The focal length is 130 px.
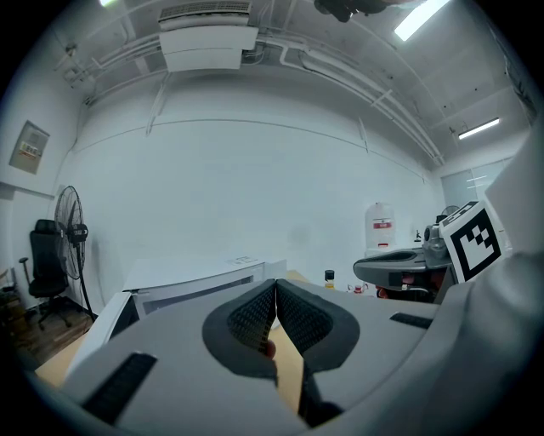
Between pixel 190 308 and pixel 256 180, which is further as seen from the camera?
pixel 256 180

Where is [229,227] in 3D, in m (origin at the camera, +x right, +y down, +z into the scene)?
(-0.324, 0.081, 0.937)

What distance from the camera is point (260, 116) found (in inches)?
43.31

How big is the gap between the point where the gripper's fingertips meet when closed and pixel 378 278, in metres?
0.129

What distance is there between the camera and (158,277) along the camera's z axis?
0.204m

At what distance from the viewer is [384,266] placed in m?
0.125

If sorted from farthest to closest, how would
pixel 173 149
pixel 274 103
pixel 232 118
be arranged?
pixel 274 103 → pixel 232 118 → pixel 173 149

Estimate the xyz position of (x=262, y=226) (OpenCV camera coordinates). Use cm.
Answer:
(-8.3, 7.8, 99.6)

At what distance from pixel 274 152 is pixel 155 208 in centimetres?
110.5

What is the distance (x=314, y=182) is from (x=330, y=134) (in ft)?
2.391

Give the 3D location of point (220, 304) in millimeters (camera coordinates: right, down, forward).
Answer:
(-32, 54, 67)

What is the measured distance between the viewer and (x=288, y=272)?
3.185ft

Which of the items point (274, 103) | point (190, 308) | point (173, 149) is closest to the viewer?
point (190, 308)

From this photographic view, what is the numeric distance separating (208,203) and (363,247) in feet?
5.224

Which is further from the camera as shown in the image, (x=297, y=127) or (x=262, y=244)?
(x=297, y=127)

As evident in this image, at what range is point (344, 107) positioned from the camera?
1472mm

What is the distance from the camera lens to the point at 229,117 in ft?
3.349

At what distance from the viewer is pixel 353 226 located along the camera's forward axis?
4.010 ft

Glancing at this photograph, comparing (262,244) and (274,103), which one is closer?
(262,244)

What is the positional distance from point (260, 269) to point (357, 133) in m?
2.128

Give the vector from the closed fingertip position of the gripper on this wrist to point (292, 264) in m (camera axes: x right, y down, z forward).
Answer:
(0.158, 0.342, 0.915)

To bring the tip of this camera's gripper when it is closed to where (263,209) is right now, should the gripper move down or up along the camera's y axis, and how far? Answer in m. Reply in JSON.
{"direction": "up", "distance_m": 0.117}

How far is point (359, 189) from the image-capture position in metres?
1.300

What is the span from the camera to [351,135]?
139.3 centimetres

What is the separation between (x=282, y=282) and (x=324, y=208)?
1.160 meters

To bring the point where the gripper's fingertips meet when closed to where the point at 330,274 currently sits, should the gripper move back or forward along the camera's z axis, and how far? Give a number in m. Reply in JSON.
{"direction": "forward", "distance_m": 0.278}

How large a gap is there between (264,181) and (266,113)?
78.6 centimetres
